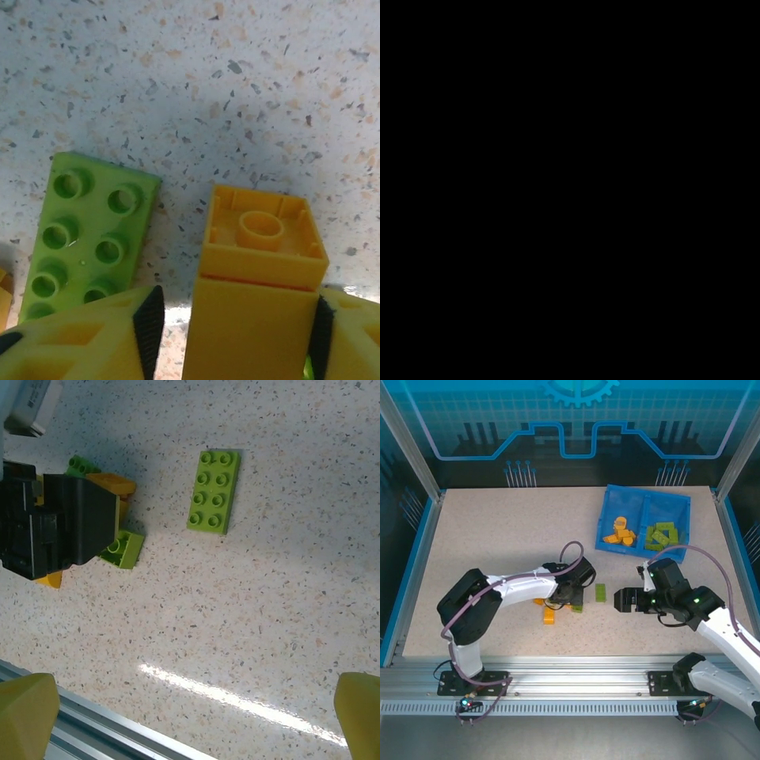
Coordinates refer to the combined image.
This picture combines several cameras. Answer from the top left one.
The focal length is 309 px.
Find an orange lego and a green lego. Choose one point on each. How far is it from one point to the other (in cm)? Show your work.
Orange lego: pixel (262, 238), depth ≈ 7.7 cm
Green lego: pixel (87, 238), depth ≈ 9.5 cm
Gap across the image ≈ 5.2 cm
Depth gap = 9.5 - 7.7 = 1.8 cm
Straight-line distance = √(gap across the image² + depth gap²) = √(5.2² + 1.8²) = 5.5 cm
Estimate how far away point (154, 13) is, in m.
0.095
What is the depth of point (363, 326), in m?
0.067
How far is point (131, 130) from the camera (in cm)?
10.0
